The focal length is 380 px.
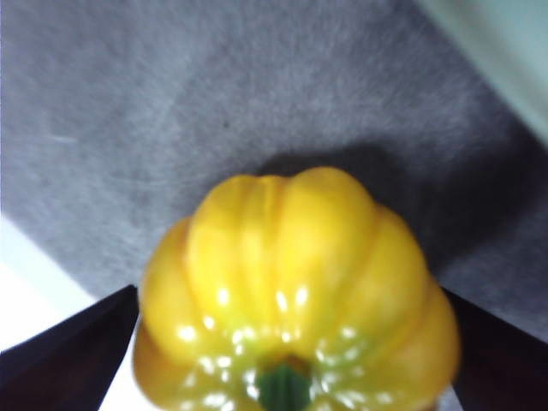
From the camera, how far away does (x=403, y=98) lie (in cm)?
11.3

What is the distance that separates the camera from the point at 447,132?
11.4cm

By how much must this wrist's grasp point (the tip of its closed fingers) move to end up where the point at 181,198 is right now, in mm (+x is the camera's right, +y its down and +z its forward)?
(-35, -32, 10)

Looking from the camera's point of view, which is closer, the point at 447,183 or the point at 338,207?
the point at 338,207

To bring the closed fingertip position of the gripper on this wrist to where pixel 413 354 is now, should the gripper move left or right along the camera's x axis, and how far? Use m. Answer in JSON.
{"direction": "right", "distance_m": 0.026}

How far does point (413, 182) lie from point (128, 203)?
0.319 ft

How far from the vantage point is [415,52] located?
109 millimetres

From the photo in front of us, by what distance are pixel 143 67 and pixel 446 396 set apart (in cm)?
15.3

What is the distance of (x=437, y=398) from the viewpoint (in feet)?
0.27

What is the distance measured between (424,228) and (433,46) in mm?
54

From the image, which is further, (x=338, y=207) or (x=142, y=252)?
(x=142, y=252)

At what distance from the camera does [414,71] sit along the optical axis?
4.34 inches

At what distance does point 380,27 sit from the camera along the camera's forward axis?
0.356 ft

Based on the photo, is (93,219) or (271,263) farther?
(93,219)

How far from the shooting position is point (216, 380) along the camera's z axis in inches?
3.19

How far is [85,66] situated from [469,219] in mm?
131

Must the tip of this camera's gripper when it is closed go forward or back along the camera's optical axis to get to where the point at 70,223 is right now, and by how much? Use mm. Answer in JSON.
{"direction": "forward", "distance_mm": 21}

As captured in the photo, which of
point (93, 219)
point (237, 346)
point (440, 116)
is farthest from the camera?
point (93, 219)

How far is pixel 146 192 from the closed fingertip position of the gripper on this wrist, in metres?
0.06

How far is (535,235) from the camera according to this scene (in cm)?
11.8

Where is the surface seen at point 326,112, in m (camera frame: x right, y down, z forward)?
(0.014, -0.028, 0.117)

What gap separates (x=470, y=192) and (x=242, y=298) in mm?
79

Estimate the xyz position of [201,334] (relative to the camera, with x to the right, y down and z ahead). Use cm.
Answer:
(-1.7, 2.7, 8.1)

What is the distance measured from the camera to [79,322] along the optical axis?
9.6 cm

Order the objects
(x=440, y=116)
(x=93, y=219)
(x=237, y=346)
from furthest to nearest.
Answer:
(x=93, y=219) → (x=440, y=116) → (x=237, y=346)

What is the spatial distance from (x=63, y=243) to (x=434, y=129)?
0.449 ft

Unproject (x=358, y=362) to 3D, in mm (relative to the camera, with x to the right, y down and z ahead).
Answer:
(16, 32, 78)
